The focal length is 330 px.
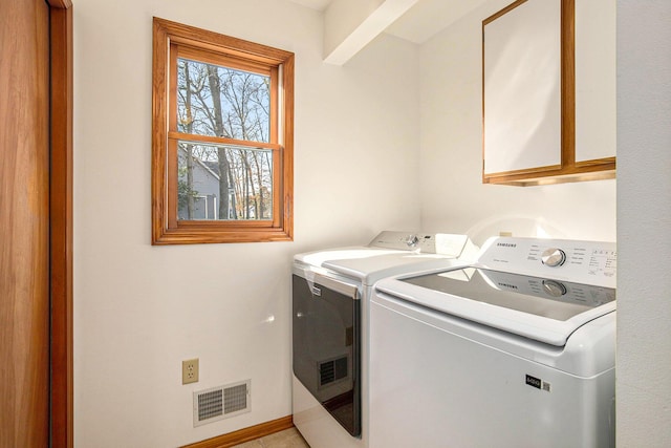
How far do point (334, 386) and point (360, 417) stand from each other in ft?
0.60

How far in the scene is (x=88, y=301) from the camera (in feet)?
4.79

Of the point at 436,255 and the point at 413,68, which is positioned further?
the point at 413,68

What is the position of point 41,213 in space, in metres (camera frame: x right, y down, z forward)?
(-1.13, -0.04, 1.26)

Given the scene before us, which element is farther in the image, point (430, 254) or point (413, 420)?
point (430, 254)

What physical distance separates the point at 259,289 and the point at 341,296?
649 millimetres

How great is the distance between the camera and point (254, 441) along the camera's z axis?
1800 mm

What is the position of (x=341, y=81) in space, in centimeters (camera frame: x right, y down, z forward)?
(4, -90, 208)

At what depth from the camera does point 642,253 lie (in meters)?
0.50

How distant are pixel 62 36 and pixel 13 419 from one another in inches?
55.8

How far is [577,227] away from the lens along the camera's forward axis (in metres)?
1.53

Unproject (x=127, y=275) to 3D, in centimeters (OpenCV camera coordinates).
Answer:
(-97, 24, 154)

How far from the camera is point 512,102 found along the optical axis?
4.71 ft

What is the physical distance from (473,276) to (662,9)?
926 mm

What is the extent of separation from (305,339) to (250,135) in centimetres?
119

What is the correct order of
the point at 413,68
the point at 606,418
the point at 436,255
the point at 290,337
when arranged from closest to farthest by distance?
1. the point at 606,418
2. the point at 436,255
3. the point at 290,337
4. the point at 413,68

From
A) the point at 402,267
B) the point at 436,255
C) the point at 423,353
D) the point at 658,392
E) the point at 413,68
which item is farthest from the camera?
the point at 413,68

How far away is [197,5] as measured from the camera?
1655 mm

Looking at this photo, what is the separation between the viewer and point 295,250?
194cm

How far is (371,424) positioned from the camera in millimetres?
1228

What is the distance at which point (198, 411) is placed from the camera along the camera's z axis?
1692 mm

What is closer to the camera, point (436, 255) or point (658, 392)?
point (658, 392)

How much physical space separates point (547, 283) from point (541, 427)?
55cm
